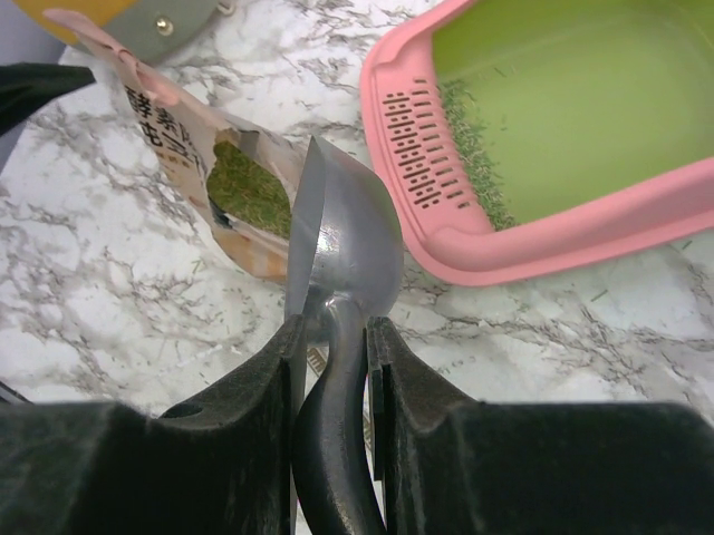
Input: Figure out whether the point at column 81, row 438 or the point at column 5, row 320 is nearer the camera. Answer in a sentence.
Output: Between the point at column 81, row 438 and the point at column 5, row 320, the nearer to the camera turns out to be the point at column 81, row 438.
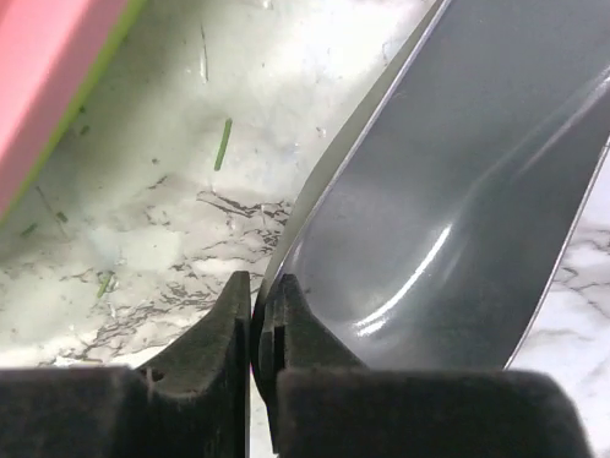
Input: Figure out whether the point at column 336, row 25 or the point at column 597, row 107 is nearer the camera. Answer in a sentence.
Output: Between the point at column 336, row 25 and the point at column 597, row 107, the nearer to the camera turns out to be the point at column 597, row 107.
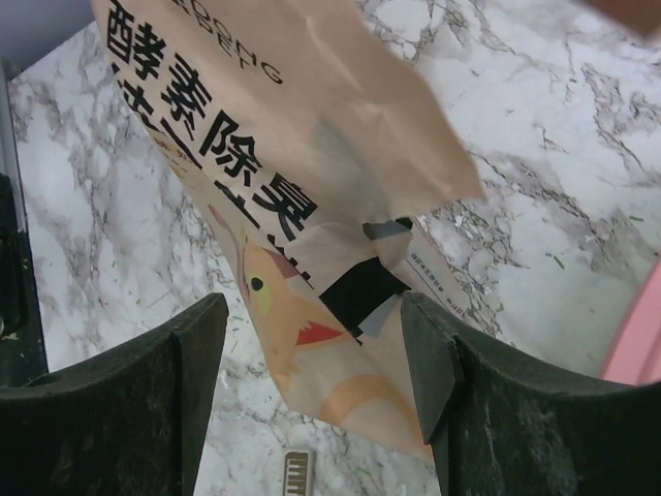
Input: Figure out whether the point at column 553, row 155 or the point at column 159, row 68 is nearer the camera. Answer in a sentence.
Output: Between the point at column 553, row 155 and the point at column 159, row 68, the nearer to the camera turns out to be the point at column 159, row 68.
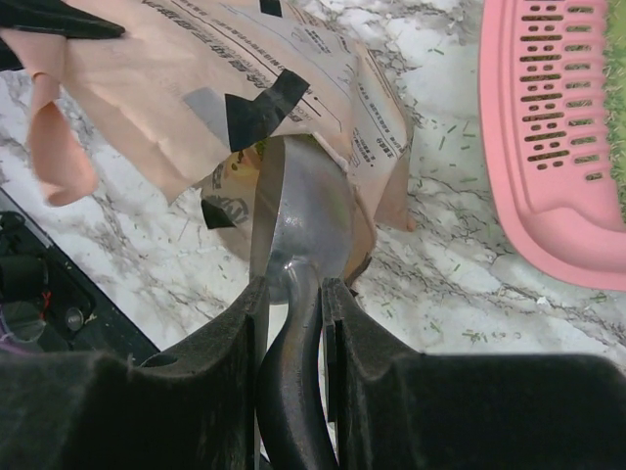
Input: Figure out whether the point at column 475, row 257 or the point at column 180, row 80 is nearer the camera. Answer in a sentence.
Output: Between the point at column 475, row 257 and the point at column 180, row 80, the nearer to the camera turns out to be the point at column 180, row 80.
